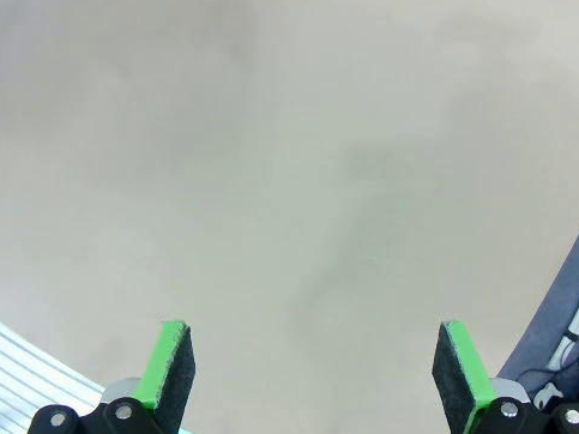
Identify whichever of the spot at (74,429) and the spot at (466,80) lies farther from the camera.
The spot at (466,80).

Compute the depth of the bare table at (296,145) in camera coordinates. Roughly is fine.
34 cm.

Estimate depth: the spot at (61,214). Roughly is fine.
35 cm.

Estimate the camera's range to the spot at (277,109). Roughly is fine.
34 cm.

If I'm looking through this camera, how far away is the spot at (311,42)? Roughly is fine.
33 cm.

